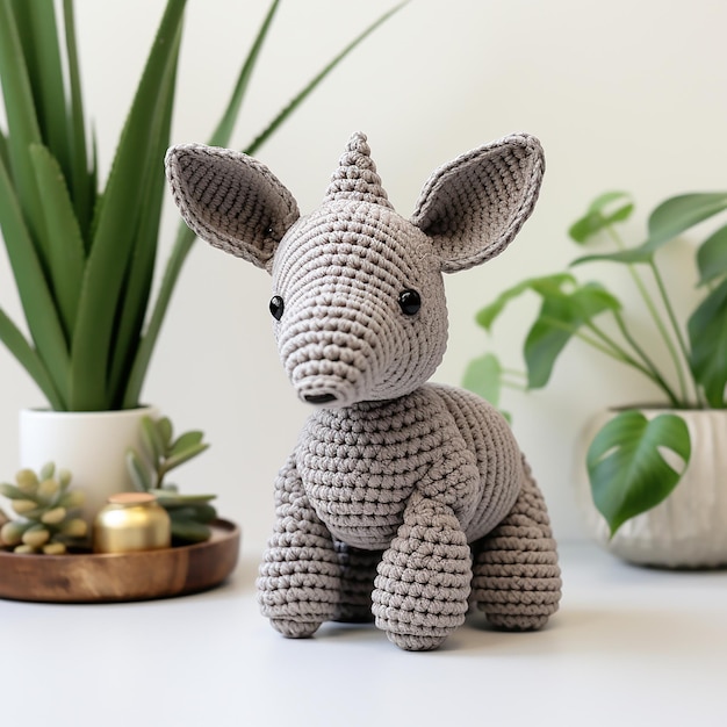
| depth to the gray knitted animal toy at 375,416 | 79.4 cm |
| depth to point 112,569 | 90.9 cm |
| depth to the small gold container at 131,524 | 92.0 cm |
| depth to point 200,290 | 113.6 cm |
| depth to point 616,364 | 113.2 cm |
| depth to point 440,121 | 112.0 cm |
